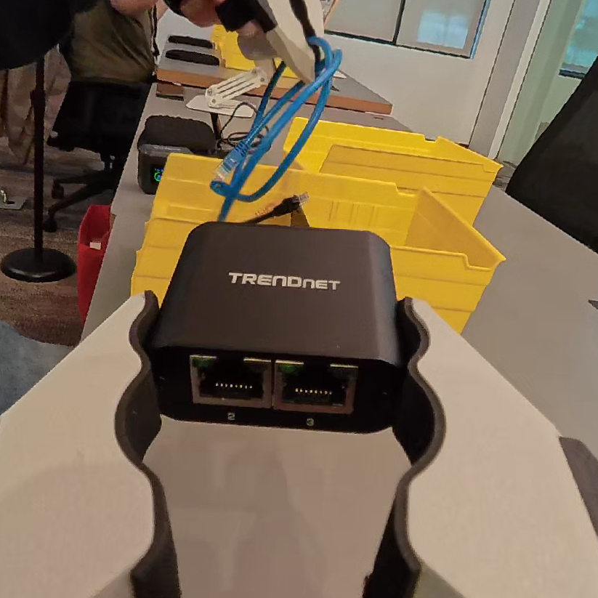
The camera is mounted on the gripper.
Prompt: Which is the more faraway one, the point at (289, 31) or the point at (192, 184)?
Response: The point at (192, 184).

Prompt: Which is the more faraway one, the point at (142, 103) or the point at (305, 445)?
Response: The point at (142, 103).

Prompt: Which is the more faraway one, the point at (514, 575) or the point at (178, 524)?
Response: The point at (178, 524).

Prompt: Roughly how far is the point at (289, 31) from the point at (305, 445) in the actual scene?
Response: 318 mm.

